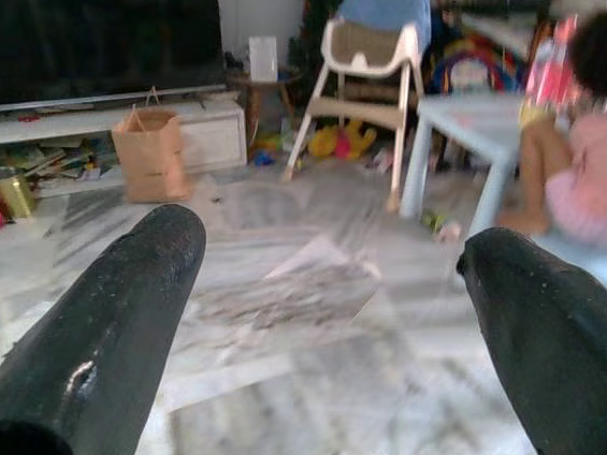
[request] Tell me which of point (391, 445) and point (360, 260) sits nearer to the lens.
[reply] point (391, 445)
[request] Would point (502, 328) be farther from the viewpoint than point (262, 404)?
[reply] no
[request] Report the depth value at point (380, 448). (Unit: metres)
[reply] 0.916 m
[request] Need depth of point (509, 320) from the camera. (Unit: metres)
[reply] 0.083 m
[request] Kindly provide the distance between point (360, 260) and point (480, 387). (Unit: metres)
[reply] 0.552 m
